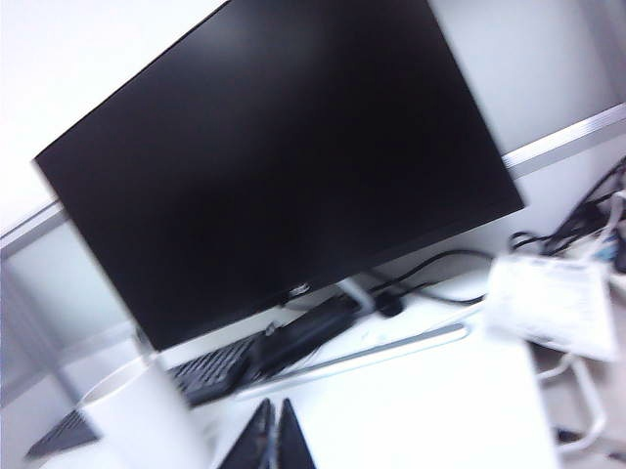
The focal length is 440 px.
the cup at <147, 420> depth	419 mm
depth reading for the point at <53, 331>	997 mm
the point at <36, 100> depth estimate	812 mm
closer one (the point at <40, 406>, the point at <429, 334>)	The point at <429, 334>
